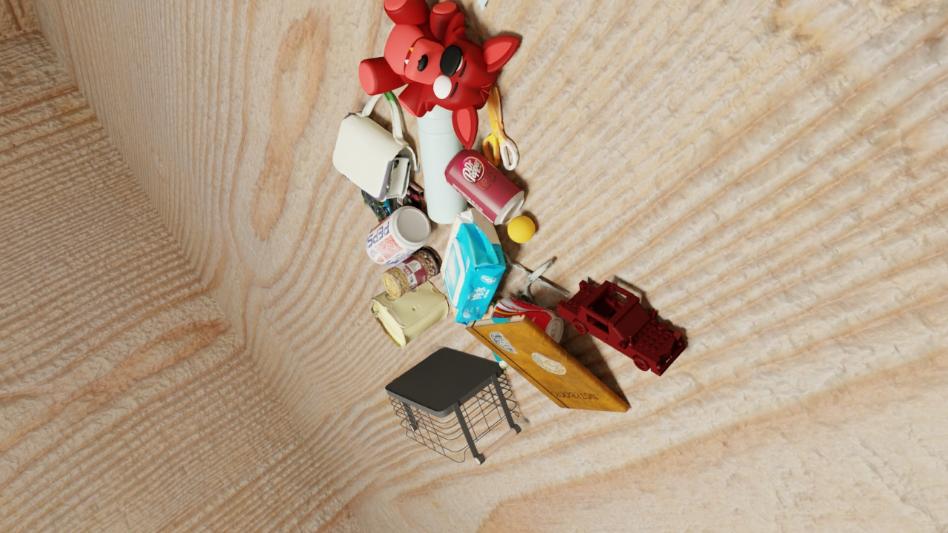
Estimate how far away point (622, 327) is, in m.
0.87
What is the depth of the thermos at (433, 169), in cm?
104.0
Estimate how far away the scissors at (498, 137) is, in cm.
94.8
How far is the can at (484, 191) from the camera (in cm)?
98.5
